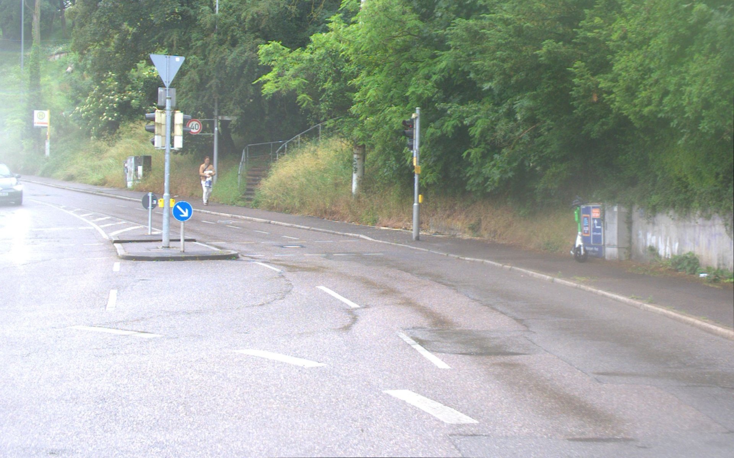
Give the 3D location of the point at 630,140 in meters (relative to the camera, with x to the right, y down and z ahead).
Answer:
(5.10, -1.60, 25.16)

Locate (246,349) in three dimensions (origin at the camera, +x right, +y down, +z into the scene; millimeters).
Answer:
(-1196, 1261, 13269)

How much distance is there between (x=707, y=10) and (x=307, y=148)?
102 feet

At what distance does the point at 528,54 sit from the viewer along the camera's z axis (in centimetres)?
2402

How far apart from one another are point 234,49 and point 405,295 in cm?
3207

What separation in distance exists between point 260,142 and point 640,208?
2871 centimetres

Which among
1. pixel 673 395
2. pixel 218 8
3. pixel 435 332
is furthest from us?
pixel 218 8

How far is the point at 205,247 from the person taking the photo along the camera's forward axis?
96.9 ft

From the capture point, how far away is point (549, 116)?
29.5 m

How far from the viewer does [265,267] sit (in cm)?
2432

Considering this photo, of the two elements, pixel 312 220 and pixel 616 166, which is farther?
pixel 312 220

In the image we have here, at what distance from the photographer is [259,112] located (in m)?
53.6

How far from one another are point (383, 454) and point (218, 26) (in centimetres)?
4403

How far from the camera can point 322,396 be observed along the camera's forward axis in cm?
1026

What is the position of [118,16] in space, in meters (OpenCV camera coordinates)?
(-9.75, -8.19, 51.96)

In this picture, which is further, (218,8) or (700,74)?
(218,8)

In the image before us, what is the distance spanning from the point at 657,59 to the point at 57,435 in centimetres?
1471

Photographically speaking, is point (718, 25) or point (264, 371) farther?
point (718, 25)

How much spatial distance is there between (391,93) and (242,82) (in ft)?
59.8

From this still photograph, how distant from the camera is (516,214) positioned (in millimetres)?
32871

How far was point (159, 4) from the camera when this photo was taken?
52.1m

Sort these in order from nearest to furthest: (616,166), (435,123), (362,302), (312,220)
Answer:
(362,302) < (616,166) < (435,123) < (312,220)

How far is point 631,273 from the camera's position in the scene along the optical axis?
23041 mm
